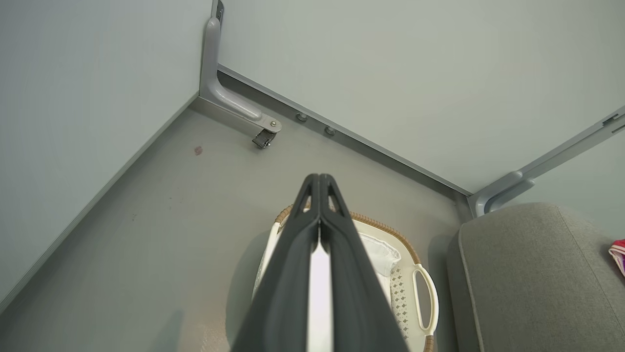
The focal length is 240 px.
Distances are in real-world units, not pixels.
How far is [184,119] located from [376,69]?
0.49m

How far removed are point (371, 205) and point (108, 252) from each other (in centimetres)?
59.7

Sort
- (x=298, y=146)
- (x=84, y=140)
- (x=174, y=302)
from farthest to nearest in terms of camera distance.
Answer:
(x=298, y=146) > (x=174, y=302) > (x=84, y=140)

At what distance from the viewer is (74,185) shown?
29.1 cm

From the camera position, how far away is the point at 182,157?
53.0 cm

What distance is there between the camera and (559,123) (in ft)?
1.92

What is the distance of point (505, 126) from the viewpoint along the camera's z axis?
61.9 centimetres

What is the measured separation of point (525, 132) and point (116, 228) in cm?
96.3

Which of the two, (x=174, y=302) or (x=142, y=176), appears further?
(x=142, y=176)

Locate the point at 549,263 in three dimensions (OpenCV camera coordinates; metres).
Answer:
(0.424, 0.172, 0.407)

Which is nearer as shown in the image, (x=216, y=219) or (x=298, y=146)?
(x=216, y=219)

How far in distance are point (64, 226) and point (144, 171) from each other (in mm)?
189

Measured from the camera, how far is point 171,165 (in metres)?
0.51

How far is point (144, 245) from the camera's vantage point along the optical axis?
409mm

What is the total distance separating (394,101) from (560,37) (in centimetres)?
34.9

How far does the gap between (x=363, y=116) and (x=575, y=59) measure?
18.62 inches

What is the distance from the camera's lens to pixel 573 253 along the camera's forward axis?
395mm

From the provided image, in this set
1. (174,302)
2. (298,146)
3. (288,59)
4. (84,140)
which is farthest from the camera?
(298,146)

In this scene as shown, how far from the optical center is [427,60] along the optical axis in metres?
0.54

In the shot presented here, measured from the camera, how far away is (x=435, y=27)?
1.595ft

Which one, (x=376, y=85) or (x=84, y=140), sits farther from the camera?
(x=376, y=85)

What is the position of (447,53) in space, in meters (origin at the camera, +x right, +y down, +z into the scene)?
(0.297, -0.254, 0.519)

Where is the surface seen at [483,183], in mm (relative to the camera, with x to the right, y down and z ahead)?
(565, 49, 778)
